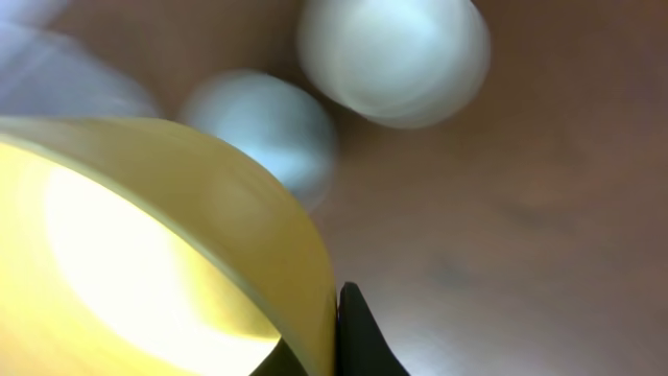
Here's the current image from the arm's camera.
What's nearer the camera in this picture, the point at (72, 101) or the point at (309, 106)?
Answer: point at (309, 106)
need distance the point at (547, 243) to the point at (439, 44)
[cm] Round it. Leave out the unit.
Answer: 19
I want to know how far the point at (547, 243) is from the camera. [cm] Round it. Leave out the unit.
Answer: 27
How far away from the viewer does the point at (446, 306) sit in cm? Round it. Leave out the unit.
Answer: 28
